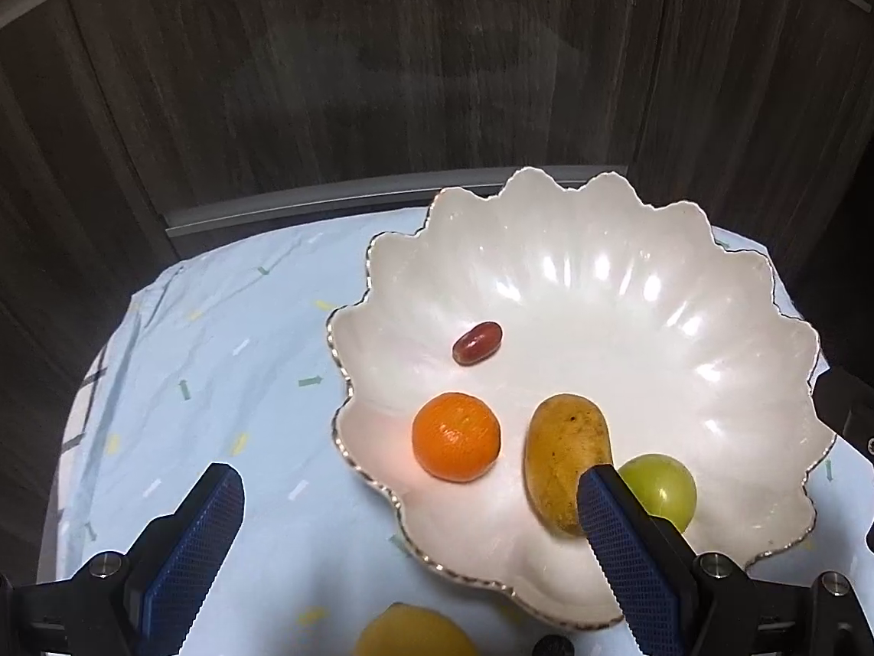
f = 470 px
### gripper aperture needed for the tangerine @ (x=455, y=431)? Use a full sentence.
The tangerine @ (x=455, y=431) measures 44 mm across.

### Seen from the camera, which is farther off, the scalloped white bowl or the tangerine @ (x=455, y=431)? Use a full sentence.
Depth comparison of the scalloped white bowl and the tangerine @ (x=455, y=431): the farther is the scalloped white bowl.

